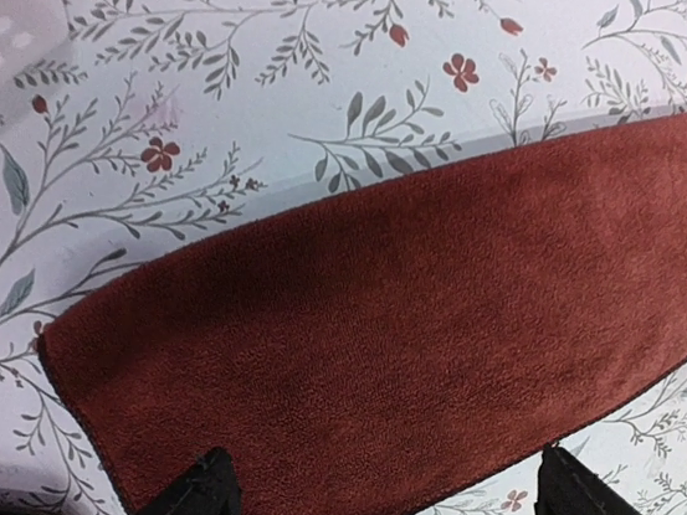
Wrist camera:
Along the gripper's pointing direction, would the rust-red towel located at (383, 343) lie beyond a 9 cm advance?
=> No
